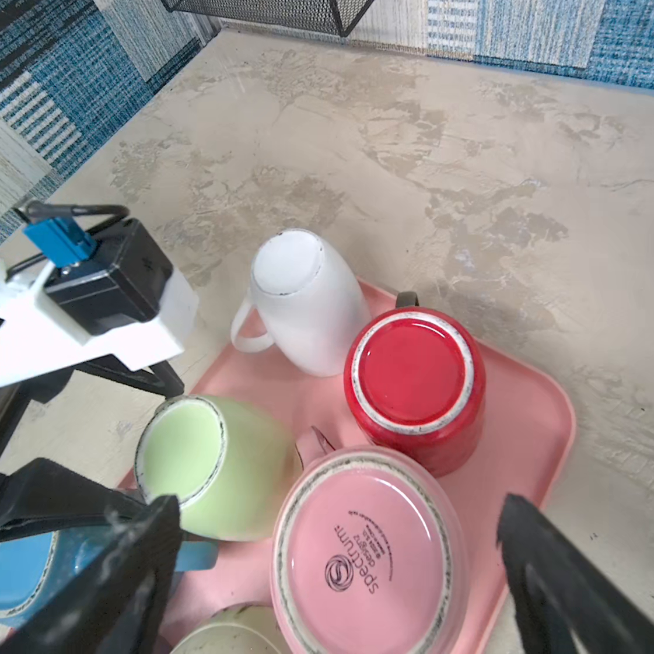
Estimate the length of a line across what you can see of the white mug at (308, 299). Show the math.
Real size ≈ 9.0 cm
Endpoints: (288, 357), (328, 243)
Size in pixels = sqrt((328 - 288)^2 + (357 - 243)^2) = 121 px
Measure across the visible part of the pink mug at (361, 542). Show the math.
Real size ≈ 8.1 cm
Endpoints: (273, 542), (462, 542)
Size in pixels = 462 - 273 = 189 px
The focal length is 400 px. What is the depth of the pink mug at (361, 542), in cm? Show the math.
Depth = focal length * real size / size in pixels = 400 * 8.1 / 189 = 17.1 cm
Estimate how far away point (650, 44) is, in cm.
39.7
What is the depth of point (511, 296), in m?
0.33
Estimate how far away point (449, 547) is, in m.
0.16
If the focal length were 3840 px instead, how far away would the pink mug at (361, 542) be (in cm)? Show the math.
Depth = focal length * real size / size in pixels = 3840 * 8.1 / 189 = 164.6 cm
